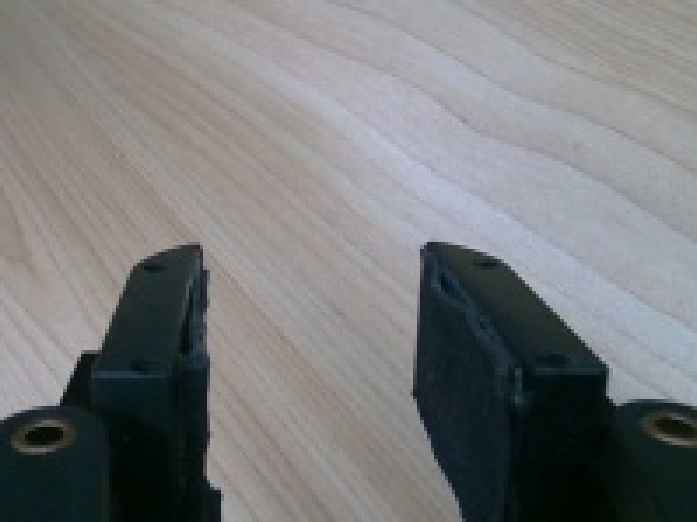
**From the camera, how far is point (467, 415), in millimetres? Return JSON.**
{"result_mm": 87}

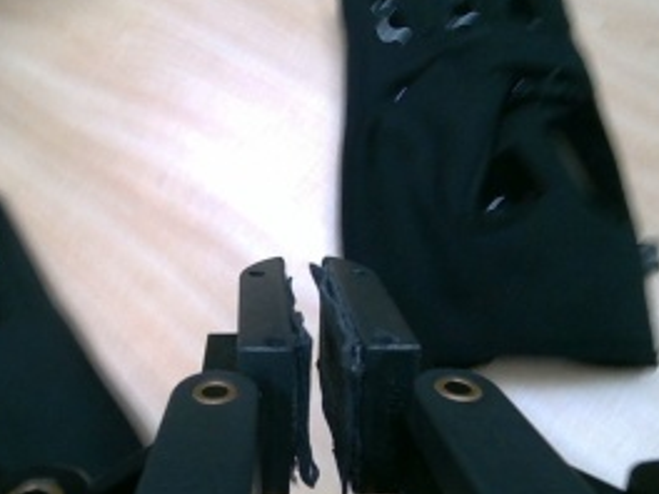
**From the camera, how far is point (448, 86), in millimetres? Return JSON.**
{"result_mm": 222}

